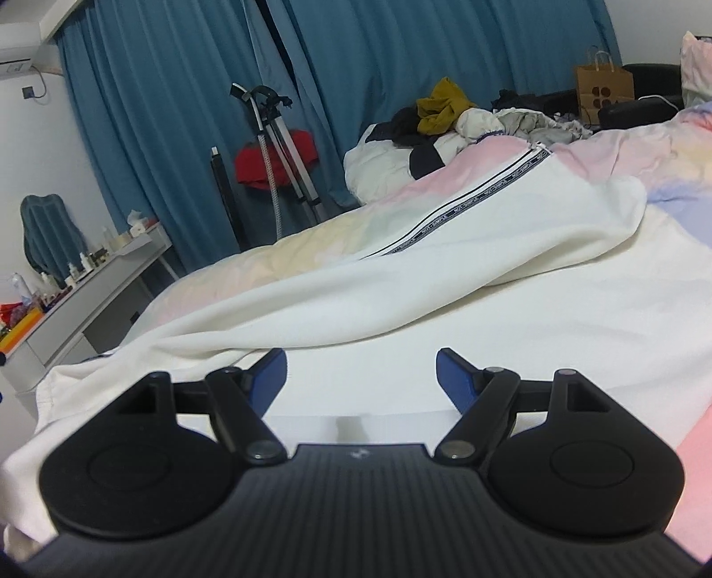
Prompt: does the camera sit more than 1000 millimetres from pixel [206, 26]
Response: yes

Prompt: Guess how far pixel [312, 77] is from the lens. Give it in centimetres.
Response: 140.3

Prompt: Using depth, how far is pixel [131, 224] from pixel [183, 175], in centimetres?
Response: 47.9

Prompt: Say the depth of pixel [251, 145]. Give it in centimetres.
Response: 150.1

